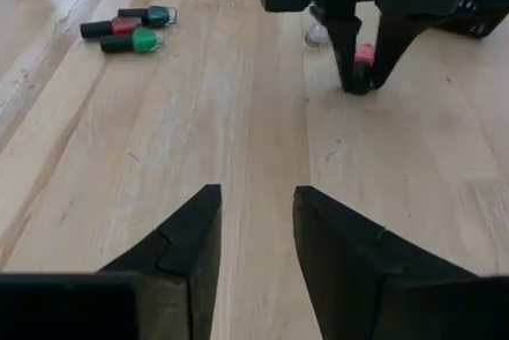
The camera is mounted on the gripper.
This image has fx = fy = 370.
> How far ahead of the fingertips, along the approach axis, is the black basket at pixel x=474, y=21?
11.4 inches
> How much should the hand move in the plane at right angles to the fingers to point right at the black basket?
9.6 inches right, then 1.2 inches up
